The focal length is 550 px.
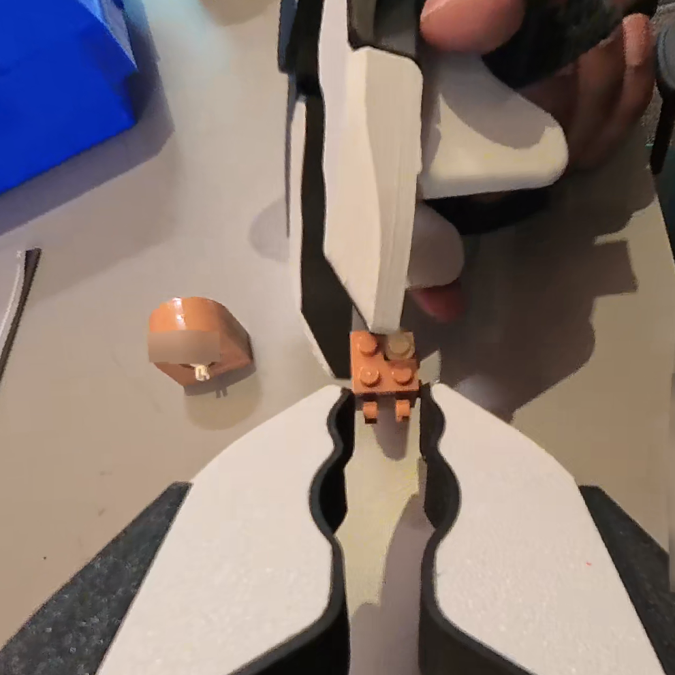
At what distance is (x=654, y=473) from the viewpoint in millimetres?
158

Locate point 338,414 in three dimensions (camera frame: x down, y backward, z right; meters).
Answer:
(0.017, -0.115, 0.001)

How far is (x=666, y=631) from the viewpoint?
60 mm

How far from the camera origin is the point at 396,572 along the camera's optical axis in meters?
0.168

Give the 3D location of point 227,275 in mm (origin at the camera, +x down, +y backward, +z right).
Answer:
(-24, -261, -47)

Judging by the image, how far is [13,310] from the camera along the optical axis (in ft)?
0.956

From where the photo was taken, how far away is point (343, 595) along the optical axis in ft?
0.227

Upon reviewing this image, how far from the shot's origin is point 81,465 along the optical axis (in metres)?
0.233

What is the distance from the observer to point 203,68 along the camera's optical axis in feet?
1.141

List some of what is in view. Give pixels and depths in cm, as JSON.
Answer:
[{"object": "orange brick assembly", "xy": [385, 368], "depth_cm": 13.5}, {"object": "grey table", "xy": [87, 443], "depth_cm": 23.8}]

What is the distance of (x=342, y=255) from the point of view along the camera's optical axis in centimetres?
13.0
